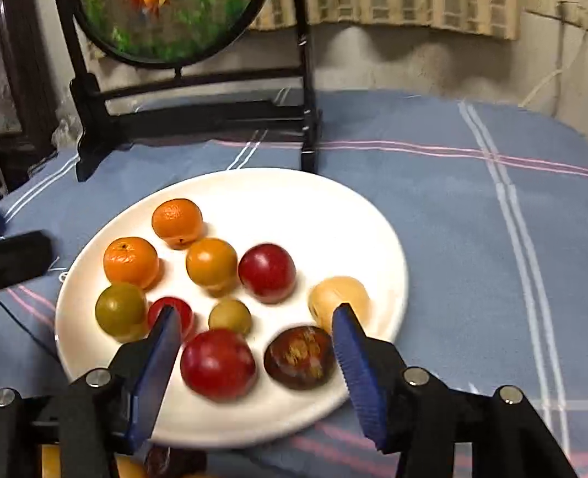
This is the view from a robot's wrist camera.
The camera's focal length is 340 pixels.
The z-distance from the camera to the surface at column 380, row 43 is eighty-five centimetres.
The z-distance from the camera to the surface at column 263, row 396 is eighteen centimetres.
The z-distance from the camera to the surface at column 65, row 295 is twenty-two centimetres.
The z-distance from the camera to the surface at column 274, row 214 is thirty centimetres.
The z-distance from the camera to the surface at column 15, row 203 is thirty-seven centimetres.
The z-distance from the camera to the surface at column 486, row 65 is seventy-nine centimetres.
